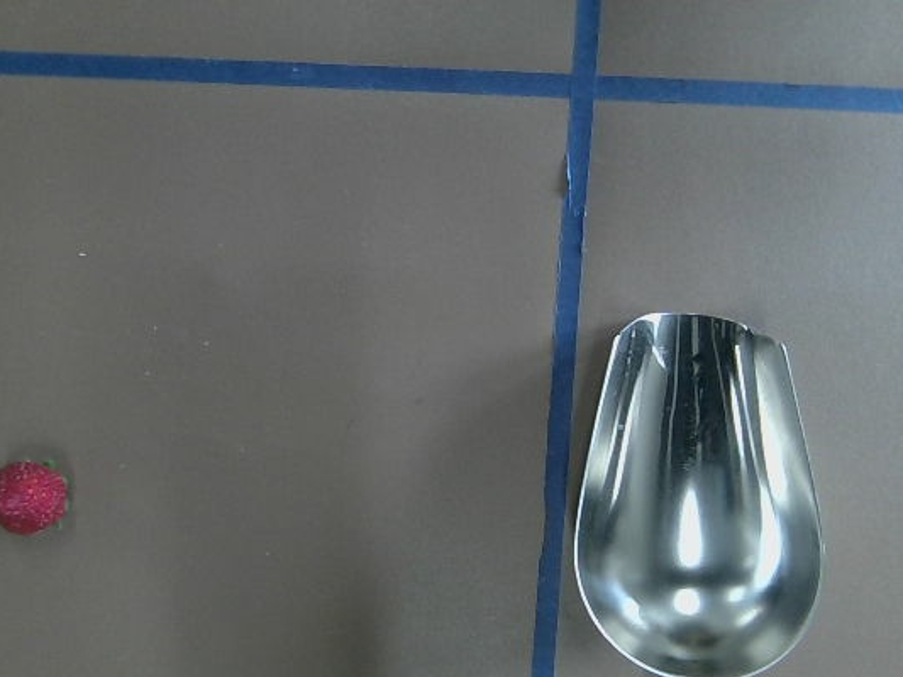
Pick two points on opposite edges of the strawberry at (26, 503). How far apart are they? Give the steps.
Actual size: about 3.1 cm
Opposite edges: (26, 461), (26, 533)
Apparent size = 533 - 461 = 72 px
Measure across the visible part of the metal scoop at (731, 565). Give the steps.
Actual size: about 9.5 cm
Opposite edges: (575, 557), (820, 570)
Apparent size = sqrt((820 - 575)^2 + (570 - 557)^2) = 245 px
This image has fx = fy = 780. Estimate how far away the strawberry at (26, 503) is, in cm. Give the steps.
Distance from the camera = focal length * actual size / apparent size = 780 * 3.1 / 72 = 33.6 cm
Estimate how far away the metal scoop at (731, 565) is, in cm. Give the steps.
Distance from the camera = focal length * actual size / apparent size = 780 * 9.5 / 245 = 30.2 cm
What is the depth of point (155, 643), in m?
0.36
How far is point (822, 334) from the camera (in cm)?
33.5
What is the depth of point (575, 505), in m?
0.34
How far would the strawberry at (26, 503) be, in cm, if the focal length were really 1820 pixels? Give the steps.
Distance from the camera = focal length * actual size / apparent size = 1820 * 3.1 / 72 = 78.4 cm
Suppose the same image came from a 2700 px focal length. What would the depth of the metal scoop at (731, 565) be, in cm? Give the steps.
Distance from the camera = focal length * actual size / apparent size = 2700 * 9.5 / 245 = 104.7 cm
